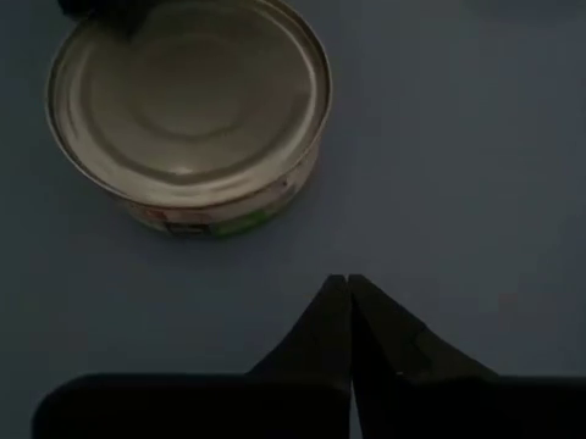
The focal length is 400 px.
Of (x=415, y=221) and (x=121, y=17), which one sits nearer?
(x=121, y=17)

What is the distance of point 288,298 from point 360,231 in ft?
0.12

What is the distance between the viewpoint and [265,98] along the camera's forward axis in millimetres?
122

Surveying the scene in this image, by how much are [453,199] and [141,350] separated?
0.398 feet

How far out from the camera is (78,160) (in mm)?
113

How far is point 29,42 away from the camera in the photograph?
0.17 metres

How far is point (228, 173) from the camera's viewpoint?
11.4 centimetres

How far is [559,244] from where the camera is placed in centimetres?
14.4

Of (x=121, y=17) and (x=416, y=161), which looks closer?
(x=121, y=17)

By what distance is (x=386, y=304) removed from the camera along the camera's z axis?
0.272 ft

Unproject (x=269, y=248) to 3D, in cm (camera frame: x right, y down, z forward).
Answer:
(-0.8, 1.0, 13.9)

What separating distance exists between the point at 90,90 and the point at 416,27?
5.49 inches

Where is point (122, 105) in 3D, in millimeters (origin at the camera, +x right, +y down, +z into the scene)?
(-51, -34, 120)

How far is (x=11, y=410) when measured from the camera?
0.386 feet

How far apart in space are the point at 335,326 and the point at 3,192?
0.13m

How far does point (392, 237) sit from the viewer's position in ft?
0.47

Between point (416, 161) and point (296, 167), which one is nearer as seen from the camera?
point (296, 167)
